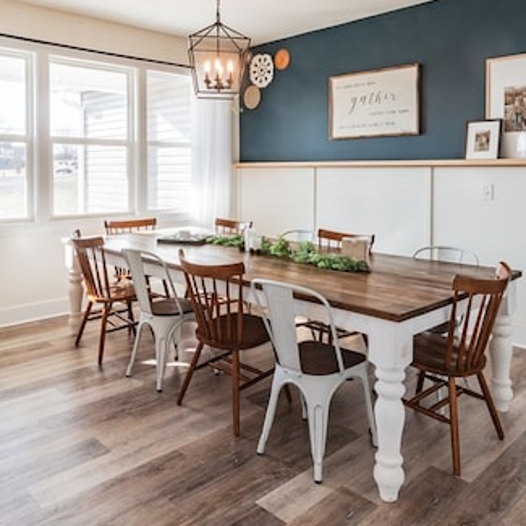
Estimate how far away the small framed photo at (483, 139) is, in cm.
395.9
